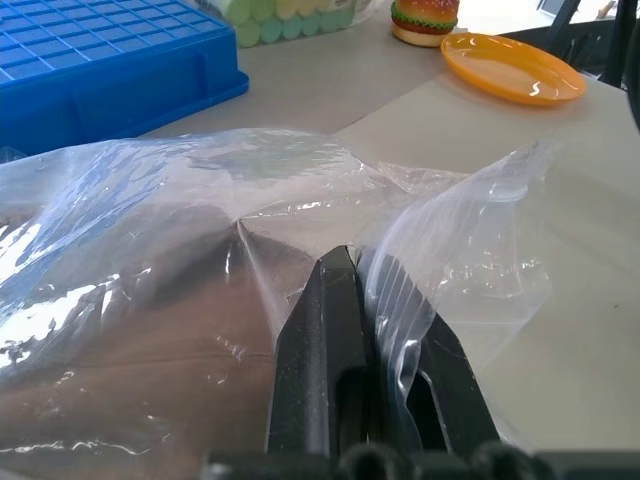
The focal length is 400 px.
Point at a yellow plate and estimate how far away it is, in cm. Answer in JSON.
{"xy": [505, 67], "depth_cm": 52.6}
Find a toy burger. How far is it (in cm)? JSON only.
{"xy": [423, 22], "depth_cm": 53.5}
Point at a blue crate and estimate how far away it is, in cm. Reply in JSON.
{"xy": [94, 70], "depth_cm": 27.7}
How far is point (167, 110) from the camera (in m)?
0.340
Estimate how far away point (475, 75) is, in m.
0.469
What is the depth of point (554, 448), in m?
0.179
